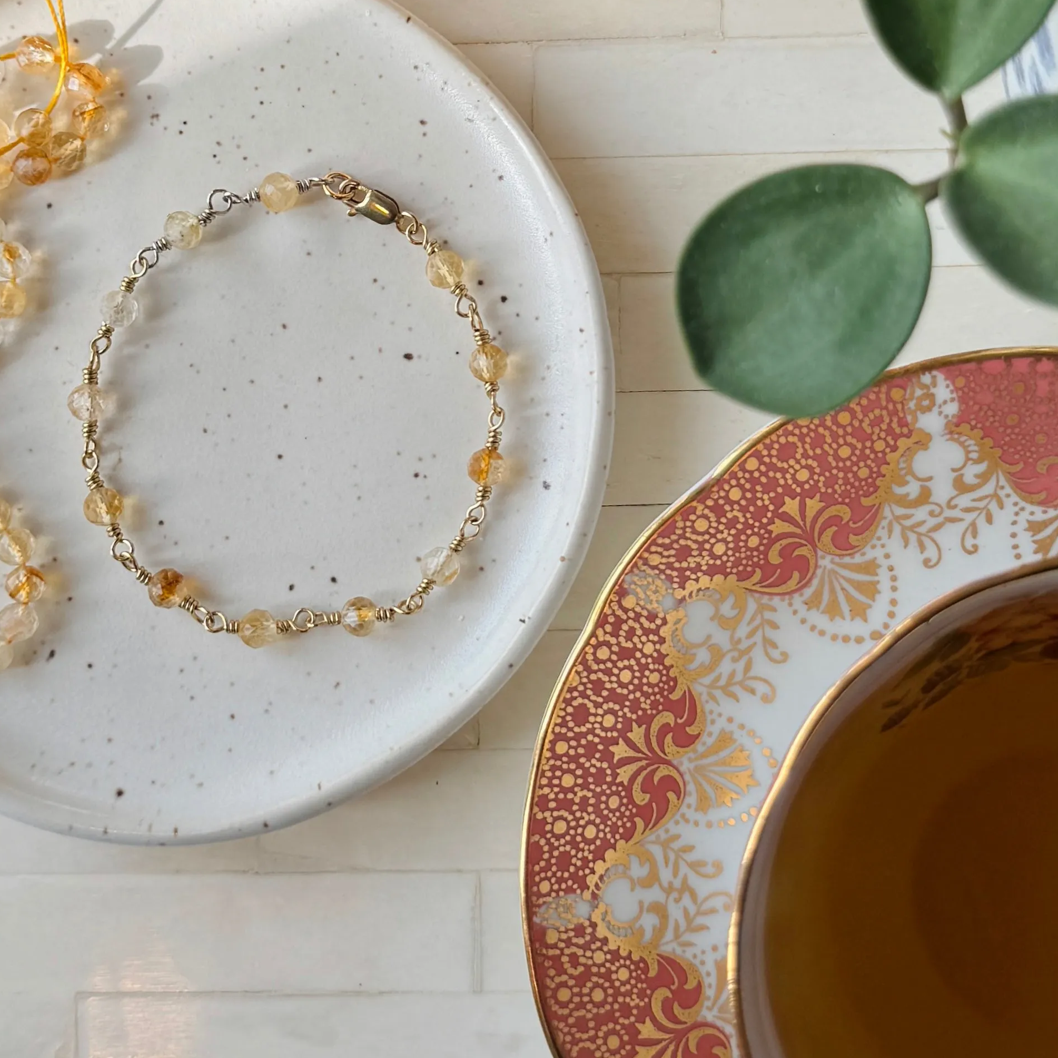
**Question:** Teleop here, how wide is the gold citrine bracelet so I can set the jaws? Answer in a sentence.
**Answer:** The gold citrine bracelet is approximately 6.4 centimeters in width.

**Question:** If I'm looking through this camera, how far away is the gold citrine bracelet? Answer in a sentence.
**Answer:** From where the picture was taken, the gold citrine bracelet is about 27.3 centimeters away.

